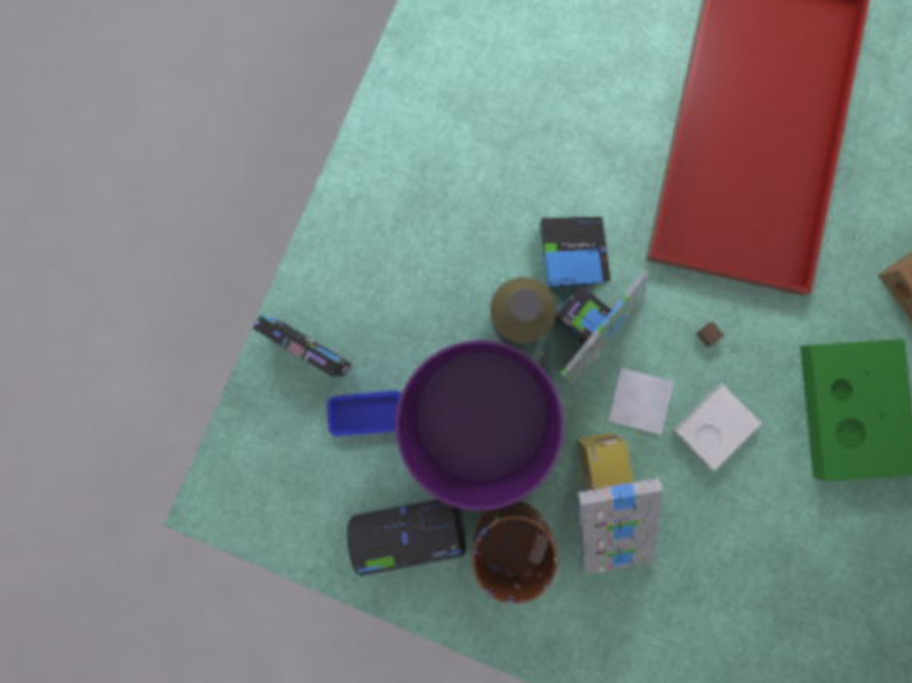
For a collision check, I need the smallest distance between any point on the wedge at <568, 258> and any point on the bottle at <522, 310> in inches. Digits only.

0.6

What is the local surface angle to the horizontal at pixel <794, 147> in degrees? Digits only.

0

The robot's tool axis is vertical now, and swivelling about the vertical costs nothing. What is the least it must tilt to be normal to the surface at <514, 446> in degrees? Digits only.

0

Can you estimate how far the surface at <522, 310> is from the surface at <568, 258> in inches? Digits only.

8.0

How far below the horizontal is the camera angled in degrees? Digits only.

87

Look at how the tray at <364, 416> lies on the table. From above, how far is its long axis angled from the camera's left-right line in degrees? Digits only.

5

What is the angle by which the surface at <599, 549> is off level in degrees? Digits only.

52

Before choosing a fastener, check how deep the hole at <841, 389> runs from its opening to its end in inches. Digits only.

0.4

